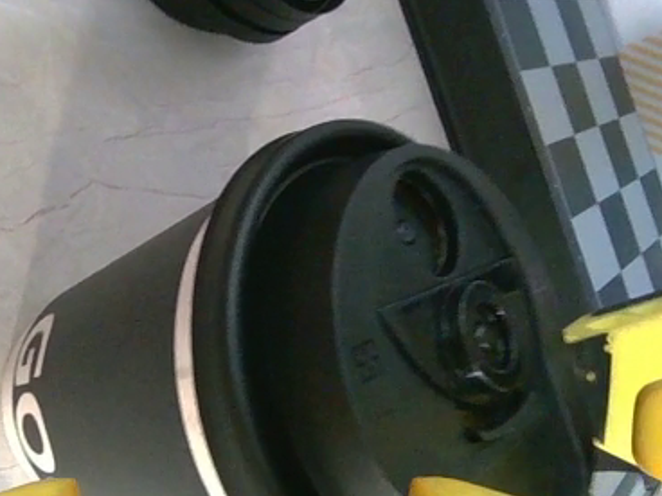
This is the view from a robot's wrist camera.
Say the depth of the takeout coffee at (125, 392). Roughly 12.3 centimetres.
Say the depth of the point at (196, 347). Roughly 10.4 centimetres.
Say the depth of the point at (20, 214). Roughly 19.3 centimetres.
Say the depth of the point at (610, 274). Roughly 39.7 centimetres.
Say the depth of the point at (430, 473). Roughly 10.6 centimetres.
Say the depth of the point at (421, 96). Roughly 37.7 centimetres.
